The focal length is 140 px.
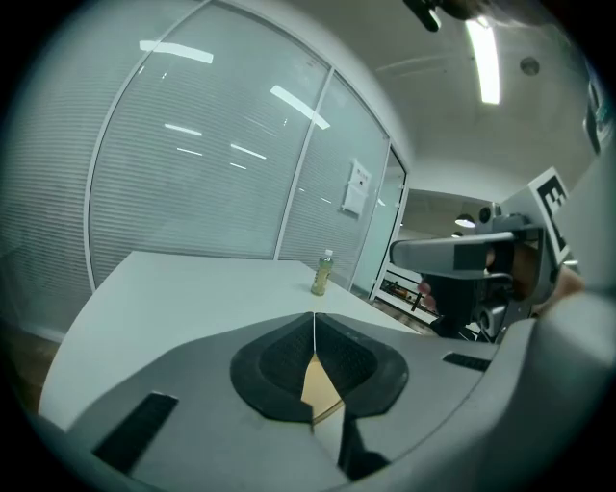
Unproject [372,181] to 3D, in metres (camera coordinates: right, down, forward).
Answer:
(0.669, -0.698, 1.437)

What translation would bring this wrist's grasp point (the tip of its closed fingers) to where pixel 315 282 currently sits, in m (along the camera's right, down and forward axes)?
(0.013, 0.114, 0.530)

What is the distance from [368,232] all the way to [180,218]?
5.518ft

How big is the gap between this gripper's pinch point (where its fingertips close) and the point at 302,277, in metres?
0.705

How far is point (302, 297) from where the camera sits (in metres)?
0.587

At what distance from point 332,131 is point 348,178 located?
0.421 metres

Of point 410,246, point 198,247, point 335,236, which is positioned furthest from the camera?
point 335,236

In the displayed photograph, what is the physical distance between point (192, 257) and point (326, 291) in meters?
0.698

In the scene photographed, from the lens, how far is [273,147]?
746 millimetres

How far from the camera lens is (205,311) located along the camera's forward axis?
339 millimetres

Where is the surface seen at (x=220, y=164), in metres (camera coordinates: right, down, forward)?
(-0.449, -0.404, 0.607)

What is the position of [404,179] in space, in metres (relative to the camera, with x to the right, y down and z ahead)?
(1.619, -1.135, 2.116)

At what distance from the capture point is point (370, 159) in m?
1.323

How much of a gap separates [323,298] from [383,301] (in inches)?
89.43

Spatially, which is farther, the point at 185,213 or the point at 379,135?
the point at 379,135

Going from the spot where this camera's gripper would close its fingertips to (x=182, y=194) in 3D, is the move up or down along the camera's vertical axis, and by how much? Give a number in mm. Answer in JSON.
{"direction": "up", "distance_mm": 292}

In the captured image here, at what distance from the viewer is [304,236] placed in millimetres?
1084

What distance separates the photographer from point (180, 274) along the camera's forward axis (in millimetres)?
447

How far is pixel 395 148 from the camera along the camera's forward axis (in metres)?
1.578

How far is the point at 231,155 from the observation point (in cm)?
62.3

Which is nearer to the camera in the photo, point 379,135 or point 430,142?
point 379,135

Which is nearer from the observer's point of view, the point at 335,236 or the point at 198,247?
the point at 198,247

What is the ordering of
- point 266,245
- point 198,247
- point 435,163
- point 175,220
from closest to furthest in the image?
point 175,220
point 198,247
point 266,245
point 435,163

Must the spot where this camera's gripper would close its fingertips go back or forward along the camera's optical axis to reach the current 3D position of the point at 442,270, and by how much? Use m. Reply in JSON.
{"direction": "back", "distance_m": 0.021}

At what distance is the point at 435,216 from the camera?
9.833ft

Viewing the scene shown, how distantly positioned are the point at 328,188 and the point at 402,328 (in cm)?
102.1

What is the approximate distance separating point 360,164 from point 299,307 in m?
1.352
